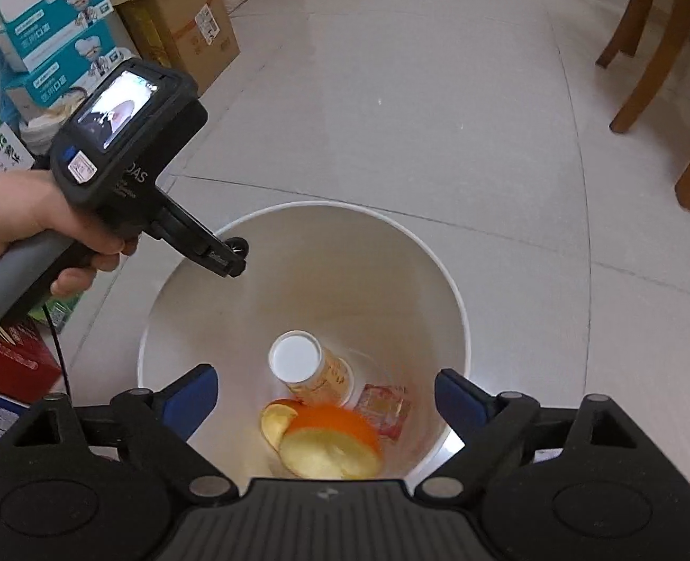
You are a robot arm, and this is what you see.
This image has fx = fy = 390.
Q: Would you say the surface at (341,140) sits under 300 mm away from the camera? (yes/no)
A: no
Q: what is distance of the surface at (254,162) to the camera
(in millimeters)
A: It's 727 mm away.
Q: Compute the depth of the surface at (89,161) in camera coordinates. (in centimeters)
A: Around 16.9 cm.
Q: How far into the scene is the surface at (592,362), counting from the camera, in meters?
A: It's 0.489 m away.
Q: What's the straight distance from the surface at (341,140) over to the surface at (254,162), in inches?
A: Best guess: 6.6 in.
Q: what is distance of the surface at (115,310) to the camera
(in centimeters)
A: Around 60.4 cm.
